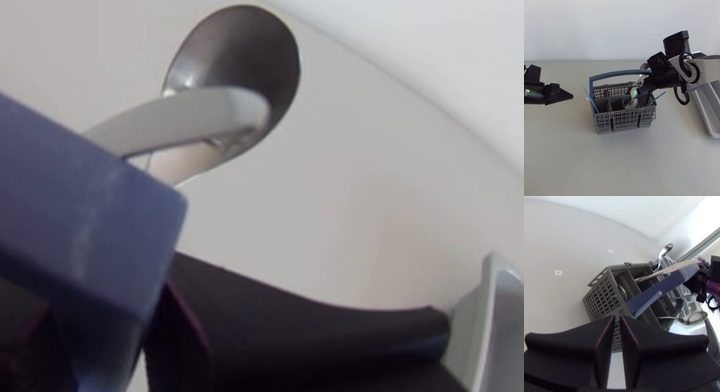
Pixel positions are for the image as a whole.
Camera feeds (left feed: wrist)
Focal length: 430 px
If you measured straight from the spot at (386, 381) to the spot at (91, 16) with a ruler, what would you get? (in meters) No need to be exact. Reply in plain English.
The real-world distance between the spot at (386, 381) and the spot at (91, 16) is approximately 0.41 meters.

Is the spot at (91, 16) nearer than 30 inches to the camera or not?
yes

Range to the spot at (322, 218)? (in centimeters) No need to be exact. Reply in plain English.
Measured from the camera, the spot at (322, 218) is 35 centimeters away.

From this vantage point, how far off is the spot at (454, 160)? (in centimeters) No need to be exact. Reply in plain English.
Seen from the camera, the spot at (454, 160) lies at a depth of 49 centimeters.

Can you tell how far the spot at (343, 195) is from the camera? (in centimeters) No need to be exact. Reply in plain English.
The camera is separated from the spot at (343, 195) by 37 centimeters.

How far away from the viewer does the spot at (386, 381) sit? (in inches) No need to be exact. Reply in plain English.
From the viewpoint of this photo, the spot at (386, 381) is 2 inches away.

